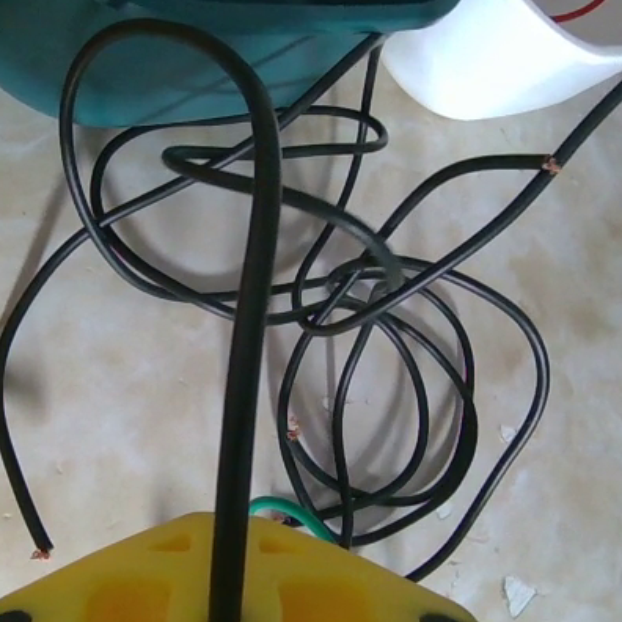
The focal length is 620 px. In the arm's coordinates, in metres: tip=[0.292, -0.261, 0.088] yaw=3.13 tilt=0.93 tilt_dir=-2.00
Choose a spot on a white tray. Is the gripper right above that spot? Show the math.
White tray: at (514, 66)
Where the gripper would land: (85, 551)
Gap right in the image ~ 0.130 m
Gap up in the image ~ 0.167 m
Image right, in the arm's axes = (cos(yaw), sin(yaw)) = (cos(3.13), sin(3.13)) = (-1.000, 0.012)
Image up, in the arm's axes = (-sin(yaw), cos(yaw)) = (-0.012, -1.000)
Move = gap right * image right + gap up * image up = 0.130 * (-1.000, 0.012) + 0.167 * (-0.012, -1.000) = (-0.132, -0.165) m
Goal = tip + move = (0.292, -0.261) + (-0.132, -0.165) = (0.160, -0.426) m
Length of the move = sqrt((-0.132)**2 + (-0.165)**2) = 0.211 m
Lined up (within 0.02 m)? 0.211 >= 0.02, so no
